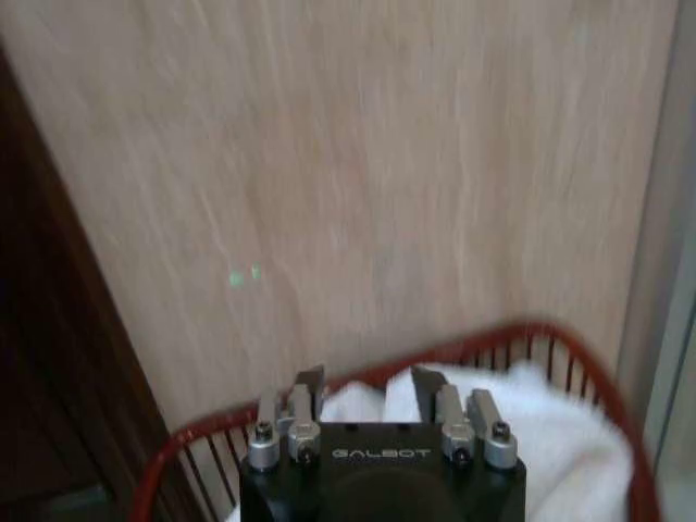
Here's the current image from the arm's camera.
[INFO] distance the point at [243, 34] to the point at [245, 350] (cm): 22.0
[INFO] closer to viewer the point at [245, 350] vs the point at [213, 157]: point at [213, 157]
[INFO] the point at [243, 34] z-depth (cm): 27.1
